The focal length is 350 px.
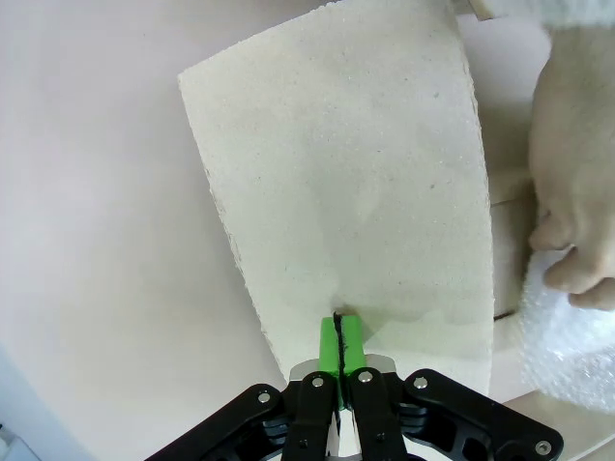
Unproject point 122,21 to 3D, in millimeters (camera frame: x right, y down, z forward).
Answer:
(-122, -139, 180)

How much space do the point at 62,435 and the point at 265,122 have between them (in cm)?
53.0

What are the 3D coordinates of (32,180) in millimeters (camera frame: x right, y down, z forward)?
(-224, -42, 221)

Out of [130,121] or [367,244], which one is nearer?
[367,244]

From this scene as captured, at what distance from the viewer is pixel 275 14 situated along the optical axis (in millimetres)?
180

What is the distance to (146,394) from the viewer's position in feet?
0.969

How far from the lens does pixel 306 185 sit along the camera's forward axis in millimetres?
136

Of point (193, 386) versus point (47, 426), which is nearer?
point (193, 386)

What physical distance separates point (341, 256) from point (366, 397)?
0.062 meters

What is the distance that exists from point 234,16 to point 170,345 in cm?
25.2

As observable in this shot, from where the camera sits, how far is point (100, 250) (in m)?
0.240

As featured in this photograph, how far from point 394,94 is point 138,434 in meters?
0.418

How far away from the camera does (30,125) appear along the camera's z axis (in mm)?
205

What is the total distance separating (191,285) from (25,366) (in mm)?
296

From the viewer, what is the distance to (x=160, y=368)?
11.00 inches

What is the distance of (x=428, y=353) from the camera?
146mm

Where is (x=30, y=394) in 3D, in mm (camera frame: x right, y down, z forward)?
(-374, 221, 327)

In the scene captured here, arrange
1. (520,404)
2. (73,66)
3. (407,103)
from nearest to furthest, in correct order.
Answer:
(407,103) < (73,66) < (520,404)

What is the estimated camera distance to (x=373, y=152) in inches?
4.84

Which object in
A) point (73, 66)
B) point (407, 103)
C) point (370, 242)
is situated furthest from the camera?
point (73, 66)

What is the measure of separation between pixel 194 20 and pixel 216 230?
13.8cm

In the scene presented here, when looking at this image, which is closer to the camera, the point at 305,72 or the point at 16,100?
the point at 305,72

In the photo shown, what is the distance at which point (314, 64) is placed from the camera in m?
0.118
